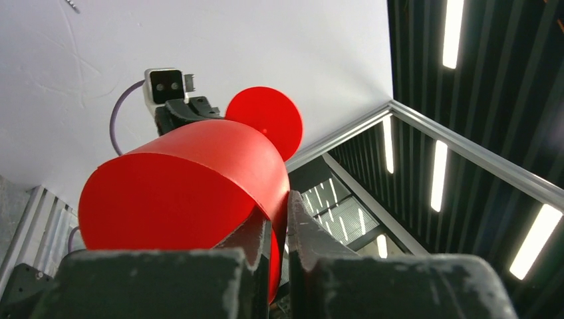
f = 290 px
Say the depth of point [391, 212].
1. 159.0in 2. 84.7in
1
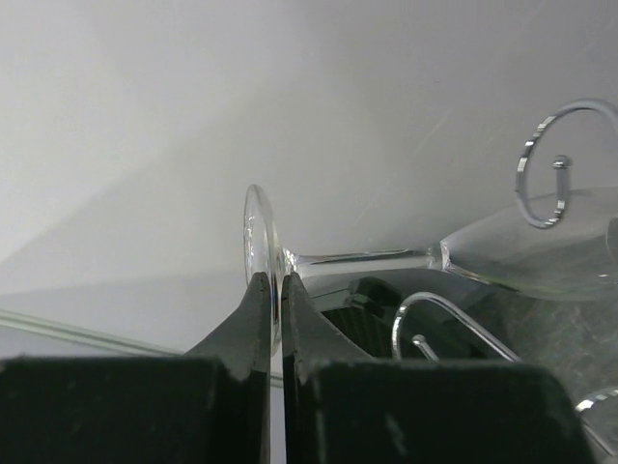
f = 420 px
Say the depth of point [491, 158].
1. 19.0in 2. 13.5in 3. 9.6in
1
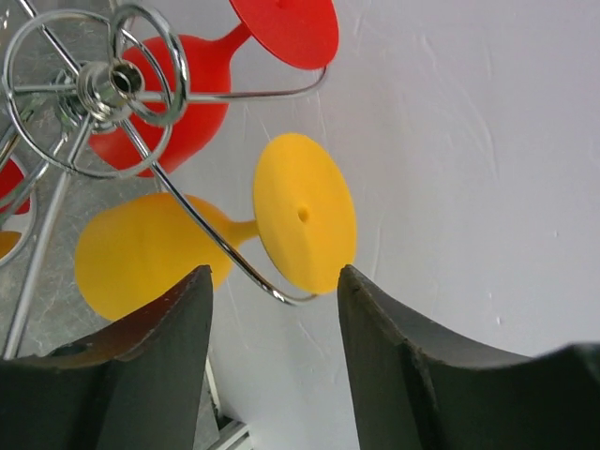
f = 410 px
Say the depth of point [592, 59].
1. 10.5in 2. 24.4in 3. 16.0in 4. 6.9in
1
